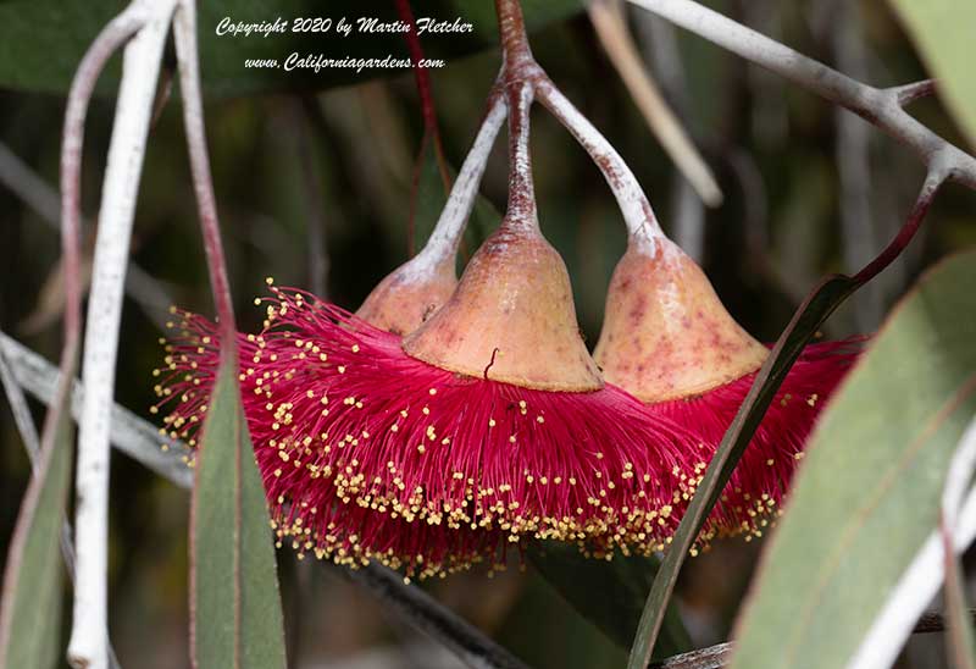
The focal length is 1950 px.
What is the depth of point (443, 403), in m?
0.209
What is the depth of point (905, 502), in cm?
16.7
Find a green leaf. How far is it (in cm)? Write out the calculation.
Pixel: (609, 592)
Endpoints: (533, 546), (691, 645)
Size in pixels = sqrt((691 - 533)^2 + (645 - 546)^2) = 186 px
Real size: about 2.3 cm
Distance from the camera = focal length * real size / size in pixels = 1950 * 2.3 / 186 = 24.1 cm
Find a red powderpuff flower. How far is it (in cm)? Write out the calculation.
Pixel: (447, 424)
Endpoints: (157, 387), (699, 453)
Size in pixels = sqrt((699 - 157)^2 + (453 - 387)^2) = 546 px
Real size: about 5.8 cm
Distance from the camera = focal length * real size / size in pixels = 1950 * 5.8 / 546 = 20.7 cm
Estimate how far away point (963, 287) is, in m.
0.166
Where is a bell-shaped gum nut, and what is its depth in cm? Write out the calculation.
Pixel: (511, 319)
Endpoints: (458, 285), (602, 380)
Size in pixels = sqrt((602 - 458)^2 + (380 - 285)^2) = 173 px
Real size: about 1.8 cm
Distance from the camera = focal length * real size / size in pixels = 1950 * 1.8 / 173 = 20.3 cm
